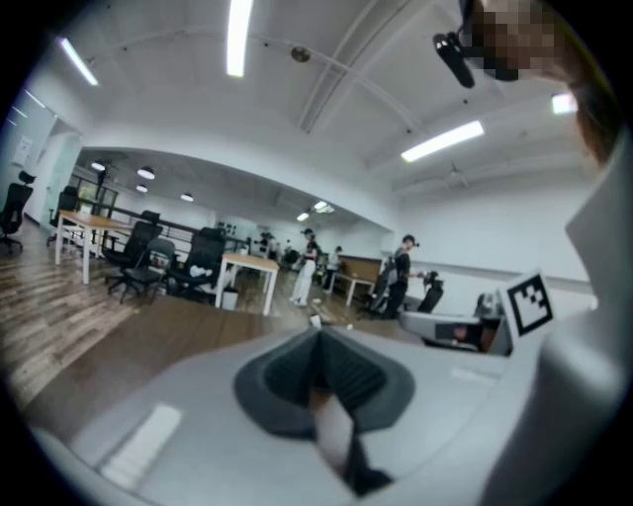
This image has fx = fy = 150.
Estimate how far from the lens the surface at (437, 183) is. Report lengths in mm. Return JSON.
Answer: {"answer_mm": 2431}
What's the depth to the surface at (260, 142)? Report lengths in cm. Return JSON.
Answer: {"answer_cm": 216.3}
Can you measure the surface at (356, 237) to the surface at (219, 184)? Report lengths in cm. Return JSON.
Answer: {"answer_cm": 486.4}
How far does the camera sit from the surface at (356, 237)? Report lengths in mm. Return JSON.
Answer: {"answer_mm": 4756}
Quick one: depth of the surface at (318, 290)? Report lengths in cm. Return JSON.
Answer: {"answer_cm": 441.6}
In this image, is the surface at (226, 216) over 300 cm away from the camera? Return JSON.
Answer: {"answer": true}
